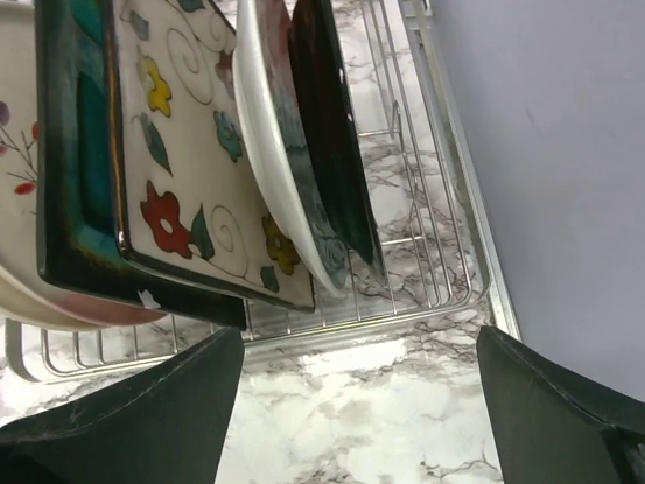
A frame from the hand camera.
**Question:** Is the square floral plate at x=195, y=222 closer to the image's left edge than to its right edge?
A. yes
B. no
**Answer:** A

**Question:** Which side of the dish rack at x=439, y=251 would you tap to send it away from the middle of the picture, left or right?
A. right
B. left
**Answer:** B

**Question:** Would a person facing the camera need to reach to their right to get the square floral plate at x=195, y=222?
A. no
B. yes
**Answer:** B

